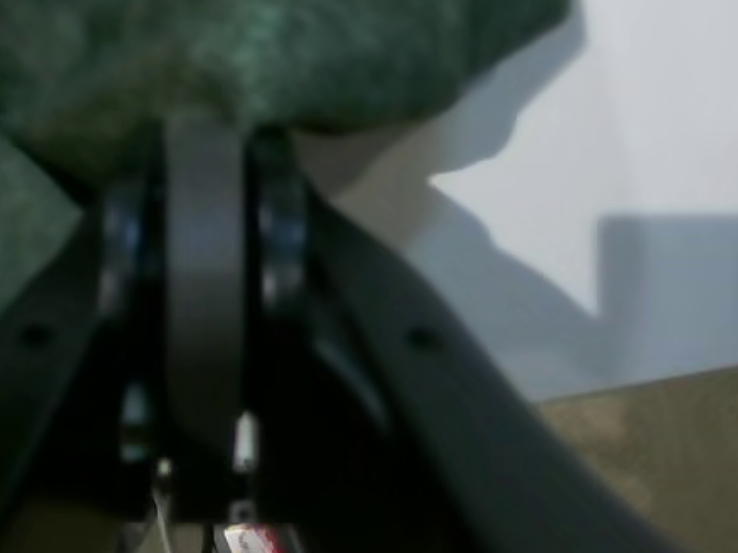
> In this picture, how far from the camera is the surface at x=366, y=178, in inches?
Approximately 6 in
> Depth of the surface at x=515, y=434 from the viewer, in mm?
Approximately 74 mm
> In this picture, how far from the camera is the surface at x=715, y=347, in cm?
Approximately 16 cm
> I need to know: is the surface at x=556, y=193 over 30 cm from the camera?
No
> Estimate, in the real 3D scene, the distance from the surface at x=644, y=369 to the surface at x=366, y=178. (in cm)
Approximately 6 cm
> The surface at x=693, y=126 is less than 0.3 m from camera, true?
Yes
